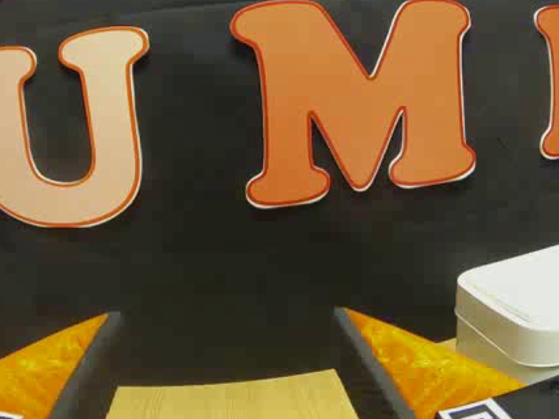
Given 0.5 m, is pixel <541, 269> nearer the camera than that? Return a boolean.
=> true
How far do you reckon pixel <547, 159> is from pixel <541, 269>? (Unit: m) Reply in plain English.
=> The distance is about 0.272 m.
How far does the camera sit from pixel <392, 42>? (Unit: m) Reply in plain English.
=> I'd estimate 0.471 m.
